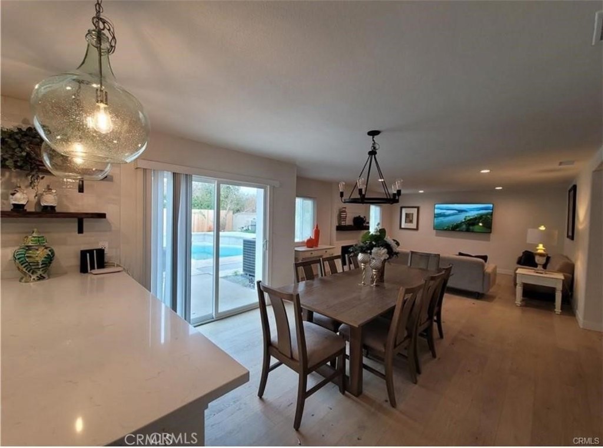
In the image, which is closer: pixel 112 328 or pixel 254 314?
pixel 112 328

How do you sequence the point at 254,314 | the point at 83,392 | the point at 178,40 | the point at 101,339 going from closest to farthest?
the point at 83,392, the point at 101,339, the point at 178,40, the point at 254,314

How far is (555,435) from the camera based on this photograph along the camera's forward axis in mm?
1677

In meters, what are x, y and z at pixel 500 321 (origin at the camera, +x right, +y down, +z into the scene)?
(2.89, 1.42, 3.54)

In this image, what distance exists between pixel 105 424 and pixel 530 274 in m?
5.56

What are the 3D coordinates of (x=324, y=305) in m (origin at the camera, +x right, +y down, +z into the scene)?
(0.19, 0.67, 1.99)

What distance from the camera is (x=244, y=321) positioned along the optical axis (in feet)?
11.1

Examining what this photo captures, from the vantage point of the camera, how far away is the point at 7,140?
5.86 feet

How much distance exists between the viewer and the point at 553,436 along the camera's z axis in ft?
5.49

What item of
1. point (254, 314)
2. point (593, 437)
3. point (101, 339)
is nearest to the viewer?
point (101, 339)

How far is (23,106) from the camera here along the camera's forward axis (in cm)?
200

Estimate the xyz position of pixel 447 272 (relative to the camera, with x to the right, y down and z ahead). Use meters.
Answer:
(1.56, 0.52, 2.62)

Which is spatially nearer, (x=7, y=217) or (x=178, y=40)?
(x=178, y=40)

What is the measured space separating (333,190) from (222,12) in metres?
5.25

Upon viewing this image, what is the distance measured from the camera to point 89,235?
2.28 m

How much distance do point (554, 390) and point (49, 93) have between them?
3.97m

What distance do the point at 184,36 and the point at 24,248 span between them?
1893mm

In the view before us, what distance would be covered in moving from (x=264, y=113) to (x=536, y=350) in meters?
3.88

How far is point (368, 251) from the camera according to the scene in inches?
105

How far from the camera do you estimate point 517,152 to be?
309 cm

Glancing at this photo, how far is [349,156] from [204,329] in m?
3.06

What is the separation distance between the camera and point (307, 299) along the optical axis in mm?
2121
